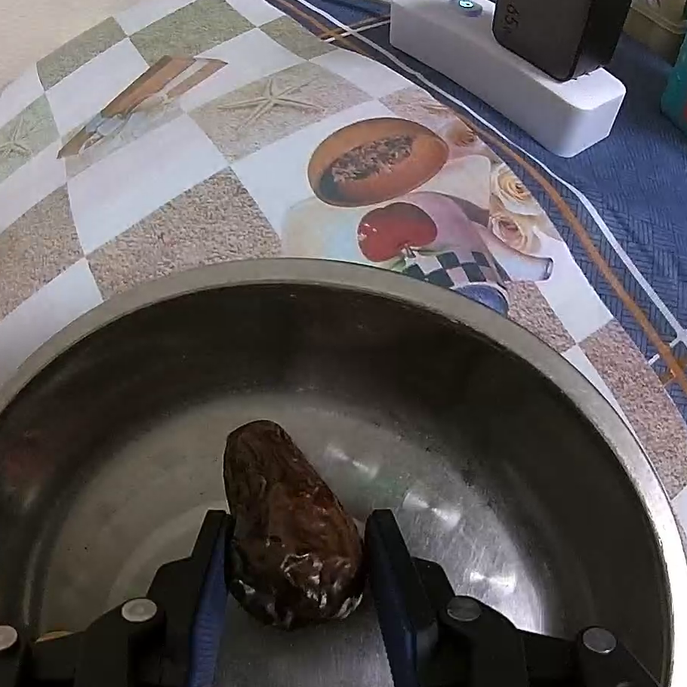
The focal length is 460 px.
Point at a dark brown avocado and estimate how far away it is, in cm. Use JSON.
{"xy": [289, 528], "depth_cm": 10.3}
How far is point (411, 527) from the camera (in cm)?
12.5
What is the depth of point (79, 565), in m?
0.139
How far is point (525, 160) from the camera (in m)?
0.139
